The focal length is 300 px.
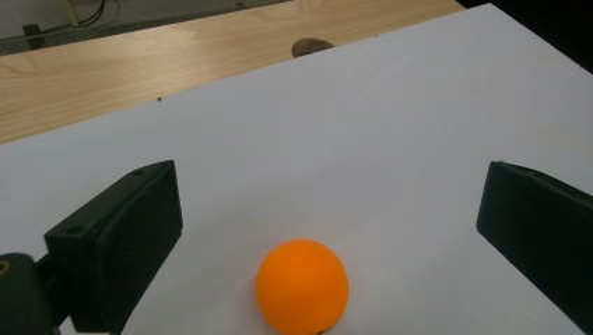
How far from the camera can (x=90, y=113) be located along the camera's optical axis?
8.20 inches

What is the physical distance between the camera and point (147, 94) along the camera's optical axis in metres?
0.226

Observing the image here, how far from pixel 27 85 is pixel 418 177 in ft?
0.910

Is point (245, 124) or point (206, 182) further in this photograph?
point (245, 124)

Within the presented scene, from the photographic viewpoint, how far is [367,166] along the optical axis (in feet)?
0.651

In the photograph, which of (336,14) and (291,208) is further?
(336,14)

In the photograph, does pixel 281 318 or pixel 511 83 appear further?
pixel 511 83

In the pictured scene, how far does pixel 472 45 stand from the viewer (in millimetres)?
300

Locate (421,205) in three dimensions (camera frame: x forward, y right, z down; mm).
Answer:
(190, 78, 24)

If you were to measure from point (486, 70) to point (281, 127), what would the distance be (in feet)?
0.697

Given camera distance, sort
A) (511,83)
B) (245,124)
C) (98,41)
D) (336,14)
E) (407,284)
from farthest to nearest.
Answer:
(336,14) > (511,83) > (98,41) > (245,124) > (407,284)

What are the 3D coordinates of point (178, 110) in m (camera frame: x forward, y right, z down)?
(0.195, -0.076, -0.037)

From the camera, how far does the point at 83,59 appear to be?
0.765ft

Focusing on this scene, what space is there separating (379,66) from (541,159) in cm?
14.5

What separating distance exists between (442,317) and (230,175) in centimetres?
13.7

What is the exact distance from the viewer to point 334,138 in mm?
206

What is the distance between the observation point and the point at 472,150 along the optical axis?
0.224 m

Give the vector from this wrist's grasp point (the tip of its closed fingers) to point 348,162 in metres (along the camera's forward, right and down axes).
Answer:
(0.086, 0.024, -0.005)

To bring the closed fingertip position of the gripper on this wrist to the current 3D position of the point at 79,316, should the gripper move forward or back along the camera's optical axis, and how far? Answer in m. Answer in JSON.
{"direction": "back", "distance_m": 0.052}

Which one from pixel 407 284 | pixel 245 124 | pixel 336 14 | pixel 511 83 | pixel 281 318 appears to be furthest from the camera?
pixel 336 14

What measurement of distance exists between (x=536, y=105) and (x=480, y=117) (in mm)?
68

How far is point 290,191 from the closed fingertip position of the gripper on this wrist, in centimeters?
7.0

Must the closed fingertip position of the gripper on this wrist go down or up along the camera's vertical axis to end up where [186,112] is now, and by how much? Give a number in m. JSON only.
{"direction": "up", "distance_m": 0.038}

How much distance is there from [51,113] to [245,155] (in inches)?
5.44

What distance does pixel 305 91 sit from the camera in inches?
8.87

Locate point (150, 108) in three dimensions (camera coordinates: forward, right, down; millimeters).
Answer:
(193, -93, -38)

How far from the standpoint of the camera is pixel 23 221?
0.145 metres
